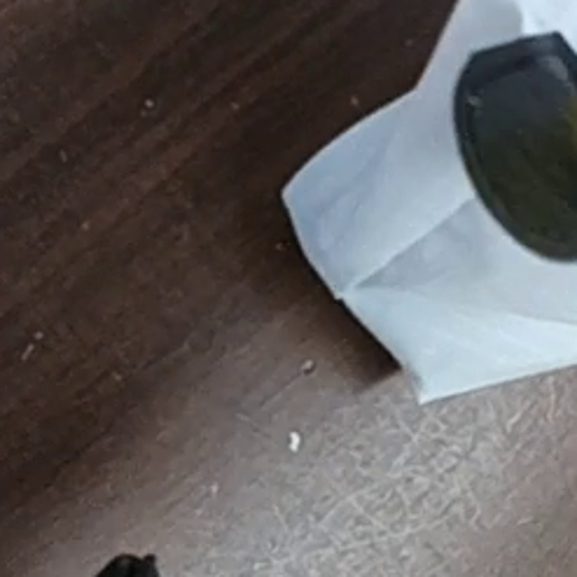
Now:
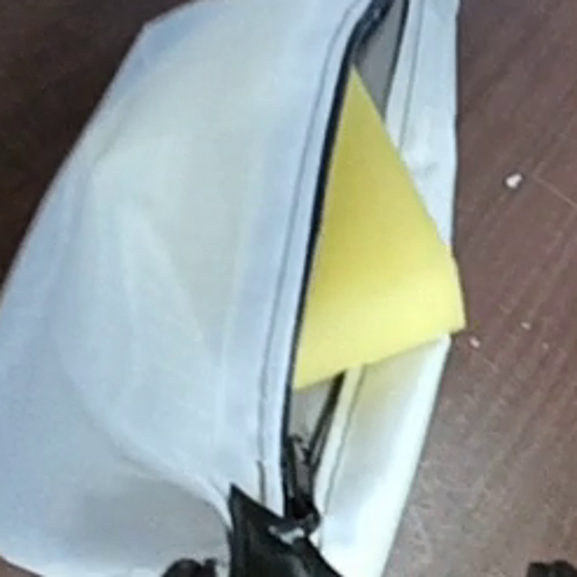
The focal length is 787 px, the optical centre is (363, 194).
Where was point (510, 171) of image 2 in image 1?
out of view
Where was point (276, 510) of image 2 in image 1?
moved
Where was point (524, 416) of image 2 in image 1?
out of view
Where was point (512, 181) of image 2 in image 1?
out of view
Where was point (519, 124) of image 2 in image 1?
out of view
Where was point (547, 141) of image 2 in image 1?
out of view
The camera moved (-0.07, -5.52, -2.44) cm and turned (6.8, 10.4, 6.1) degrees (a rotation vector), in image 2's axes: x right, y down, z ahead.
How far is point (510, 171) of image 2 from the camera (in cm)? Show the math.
In image 1: out of view, so can't triangulate
Depth by eye ≈ 33.4 cm
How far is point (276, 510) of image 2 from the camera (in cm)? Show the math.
In image 1: it moved, so can't triangulate
Depth by eye ≈ 12.2 cm
